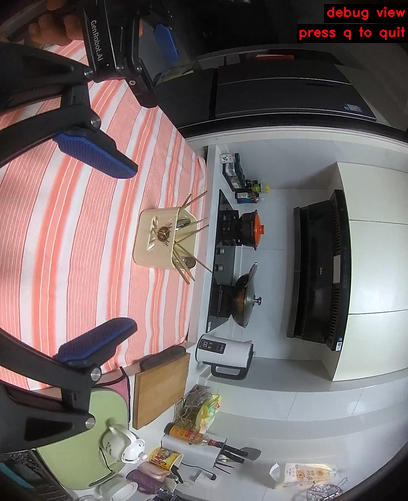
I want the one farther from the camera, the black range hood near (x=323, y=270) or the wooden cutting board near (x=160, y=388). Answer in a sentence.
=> Of the black range hood near (x=323, y=270) and the wooden cutting board near (x=160, y=388), the more distant from the viewpoint is the black range hood.
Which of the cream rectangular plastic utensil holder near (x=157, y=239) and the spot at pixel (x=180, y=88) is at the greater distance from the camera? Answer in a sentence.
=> Seen from the camera, of the cream rectangular plastic utensil holder near (x=157, y=239) and the spot at pixel (x=180, y=88) the further one is the spot at pixel (x=180, y=88).
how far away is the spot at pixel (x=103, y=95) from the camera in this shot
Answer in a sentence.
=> From the viewpoint of this photo, the spot at pixel (x=103, y=95) is 34.7 centimetres away.
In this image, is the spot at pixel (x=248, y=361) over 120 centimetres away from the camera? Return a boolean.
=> False
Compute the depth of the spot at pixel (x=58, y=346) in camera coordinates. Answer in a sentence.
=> The camera is separated from the spot at pixel (x=58, y=346) by 28.7 centimetres.
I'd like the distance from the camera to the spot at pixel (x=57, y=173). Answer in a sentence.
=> The range from the camera to the spot at pixel (x=57, y=173) is 29.2 centimetres.
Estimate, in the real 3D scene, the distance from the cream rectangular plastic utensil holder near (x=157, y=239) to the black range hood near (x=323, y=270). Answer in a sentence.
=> The Euclidean distance from the cream rectangular plastic utensil holder near (x=157, y=239) to the black range hood near (x=323, y=270) measures 101.5 centimetres.
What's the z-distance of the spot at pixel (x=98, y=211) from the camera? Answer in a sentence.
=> Measured from the camera, the spot at pixel (x=98, y=211) is 40.2 centimetres away.
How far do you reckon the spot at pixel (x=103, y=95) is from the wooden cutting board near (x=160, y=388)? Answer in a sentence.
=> In the real scene, the spot at pixel (x=103, y=95) and the wooden cutting board near (x=160, y=388) are separated by 86.5 centimetres, point to point.
